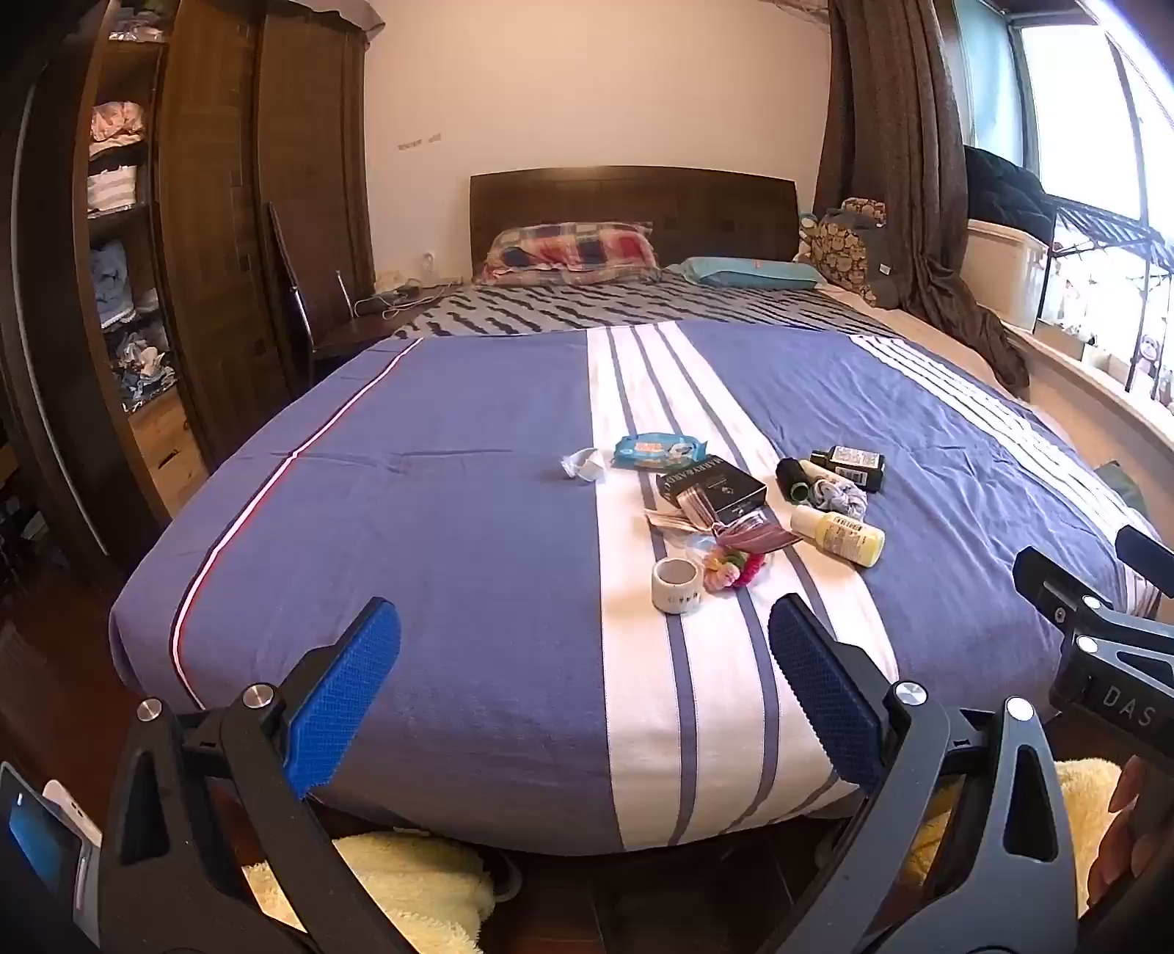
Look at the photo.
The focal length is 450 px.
**Question:** Across the image, toward the pale yellow bottle at pixel (x=839, y=536), which way does the blue wipes packet at pixel (x=655, y=450) need to go? Left or right?
**Answer:** right

**Question:** Looking through the camera, how would the small white tape roll at pixel (x=677, y=584) have to move, left/right, up/down and forward/back, to end up at the crumpled white scrap at pixel (x=584, y=464)? (Unit: inches) No need to be exact. Count right and up and forward as positive.
**Answer:** (-2, +3, +6)

**Question:** width of the small white tape roll at pixel (x=677, y=584) less than 3 in? (Y/N)
**Answer:** Y.

**Question:** If the robot picked up the pale yellow bottle at pixel (x=839, y=536) and set it down at the blue wipes packet at pixel (x=655, y=450), would the object move farther from the camera or closer to the camera?
**Answer:** farther

